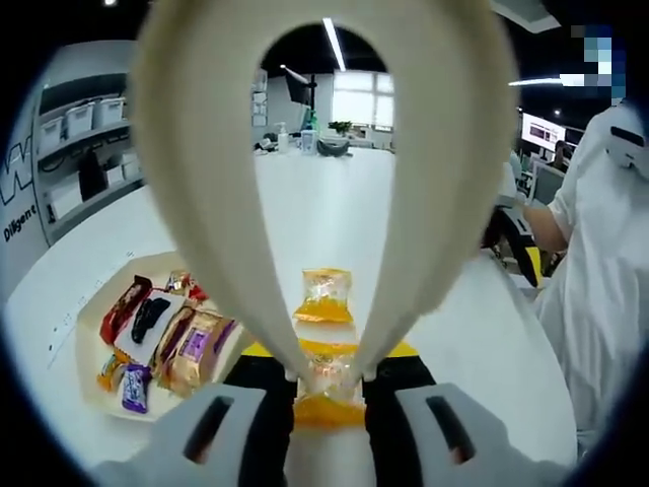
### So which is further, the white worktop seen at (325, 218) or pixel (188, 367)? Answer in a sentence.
Comparing pixel (188, 367) and the white worktop seen at (325, 218), the more distant object is the white worktop seen at (325, 218).

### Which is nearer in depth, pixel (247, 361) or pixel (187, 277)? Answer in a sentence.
Of pixel (247, 361) and pixel (187, 277), the lower depth value goes to pixel (247, 361).

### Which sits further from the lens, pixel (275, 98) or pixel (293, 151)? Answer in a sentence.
Looking at pixel (293, 151) and pixel (275, 98), the one further back is pixel (275, 98).

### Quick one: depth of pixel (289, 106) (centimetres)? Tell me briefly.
The image puts pixel (289, 106) at a depth of 370.6 cm.

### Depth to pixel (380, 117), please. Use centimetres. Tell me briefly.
Pixel (380, 117) appears at a camera distance of 412.1 cm.

